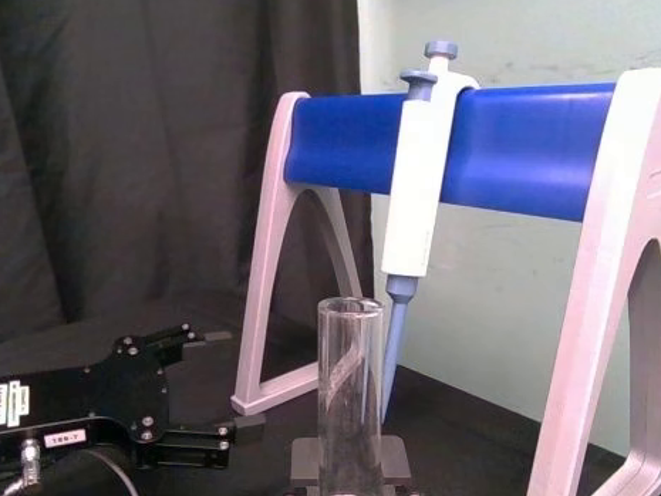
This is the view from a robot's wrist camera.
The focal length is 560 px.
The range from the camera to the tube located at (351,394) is 13.9 centimeters.
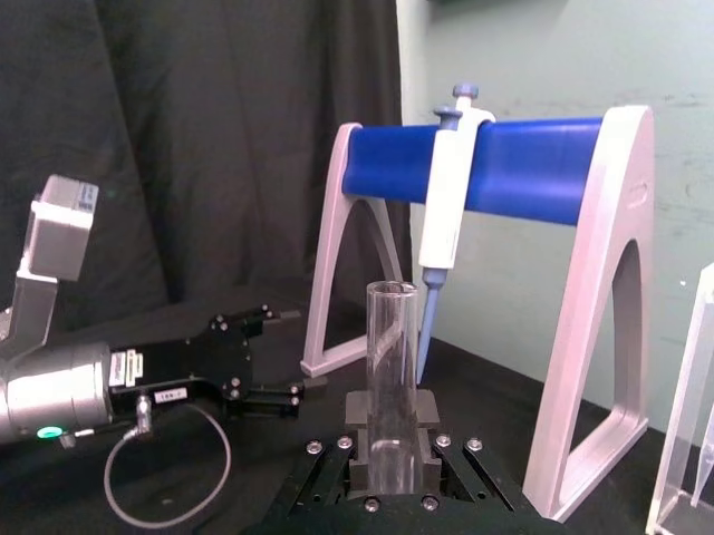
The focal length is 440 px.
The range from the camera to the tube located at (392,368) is 14.1 centimeters.
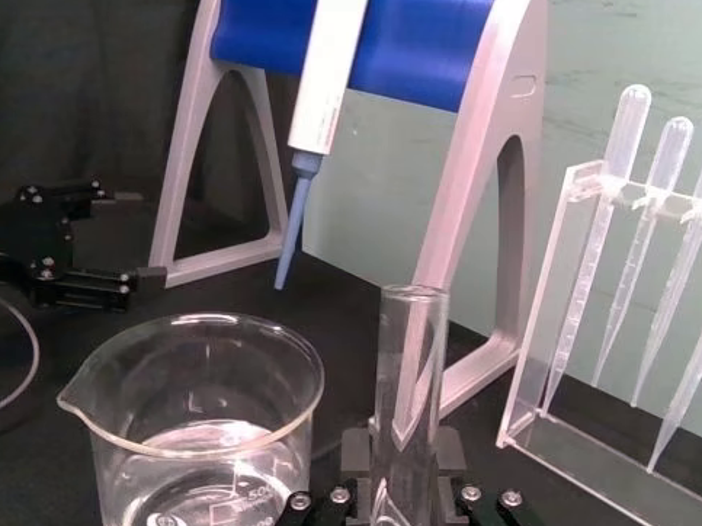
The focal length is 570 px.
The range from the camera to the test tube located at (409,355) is 14.0 centimeters.
